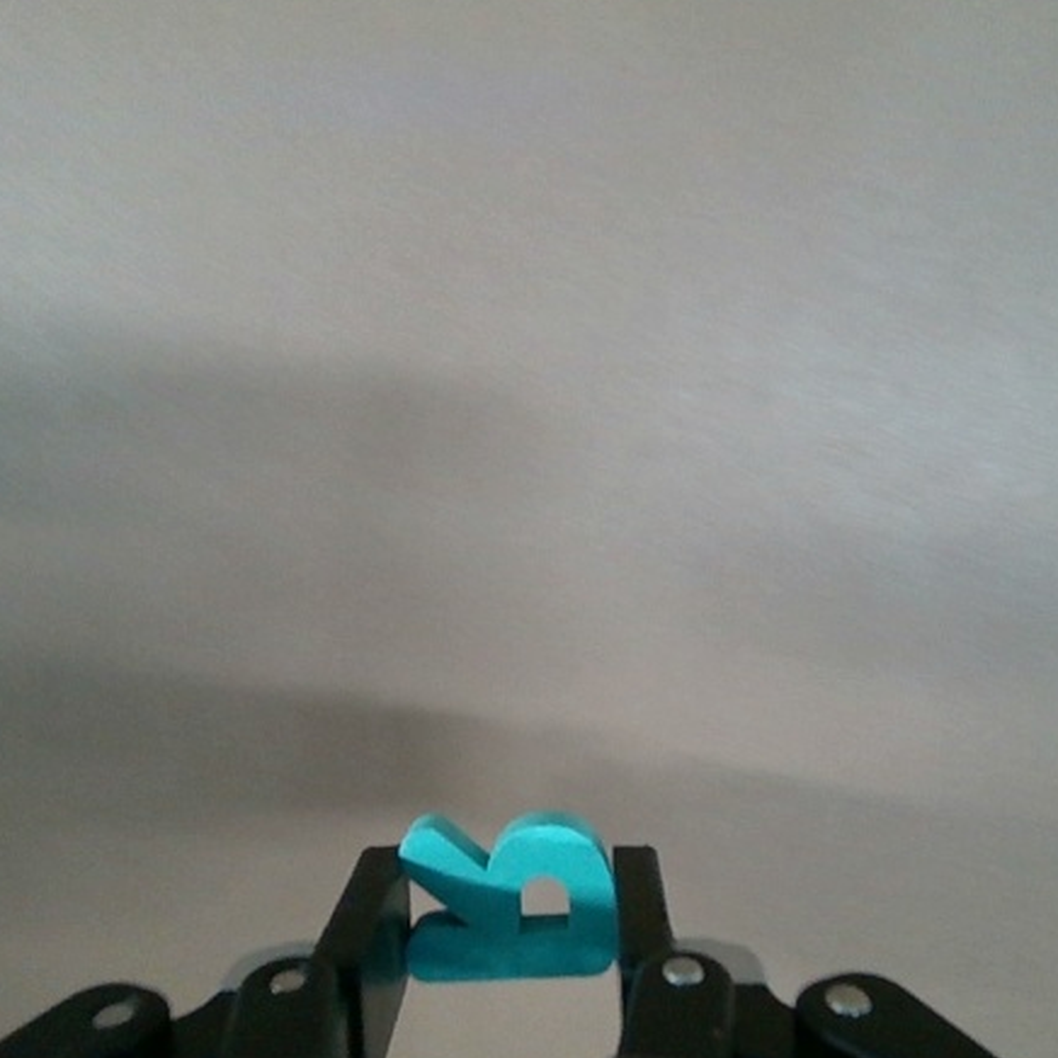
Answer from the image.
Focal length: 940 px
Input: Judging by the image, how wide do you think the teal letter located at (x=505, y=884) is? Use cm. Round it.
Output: 3 cm.
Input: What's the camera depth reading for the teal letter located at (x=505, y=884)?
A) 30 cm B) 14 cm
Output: B
